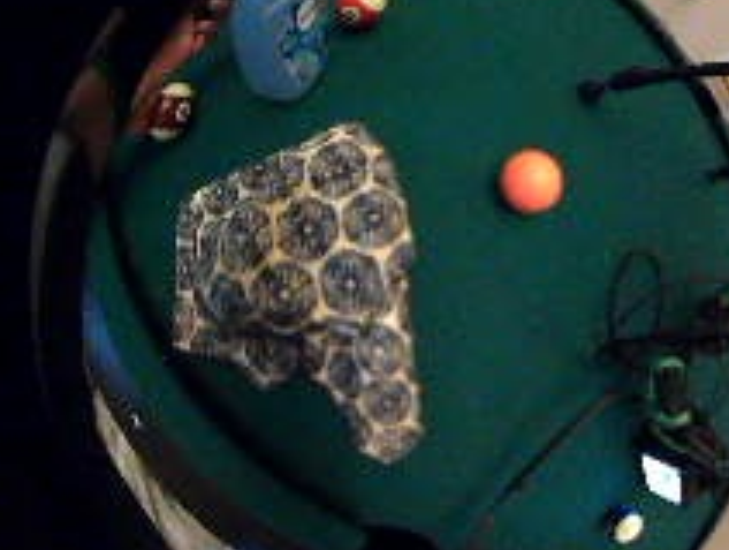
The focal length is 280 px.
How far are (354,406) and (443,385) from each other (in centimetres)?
8.4

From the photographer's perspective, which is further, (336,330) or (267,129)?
(267,129)

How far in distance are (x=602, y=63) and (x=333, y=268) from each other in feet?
1.60

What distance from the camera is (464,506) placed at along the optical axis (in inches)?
8.19

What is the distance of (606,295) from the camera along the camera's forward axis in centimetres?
21.7

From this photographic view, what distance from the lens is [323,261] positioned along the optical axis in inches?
5.70

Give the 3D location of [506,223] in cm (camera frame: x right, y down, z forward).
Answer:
(12.4, -4.7, 22.6)

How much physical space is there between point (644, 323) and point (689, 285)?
137mm

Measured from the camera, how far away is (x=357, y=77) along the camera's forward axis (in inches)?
9.44

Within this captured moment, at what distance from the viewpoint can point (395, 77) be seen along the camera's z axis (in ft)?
0.78

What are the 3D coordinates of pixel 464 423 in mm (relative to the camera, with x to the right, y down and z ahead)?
(76, 131, 214)

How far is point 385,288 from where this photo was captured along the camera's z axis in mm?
152

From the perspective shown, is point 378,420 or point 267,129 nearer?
point 378,420

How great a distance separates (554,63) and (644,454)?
54.8 cm

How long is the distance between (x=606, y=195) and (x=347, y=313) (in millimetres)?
305

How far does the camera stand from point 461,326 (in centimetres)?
22.1

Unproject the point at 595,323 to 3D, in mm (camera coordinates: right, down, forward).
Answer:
(228, 55, 216)

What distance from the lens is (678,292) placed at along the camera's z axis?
20.9 cm

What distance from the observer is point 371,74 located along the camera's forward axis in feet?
0.79

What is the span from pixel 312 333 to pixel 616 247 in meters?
0.31
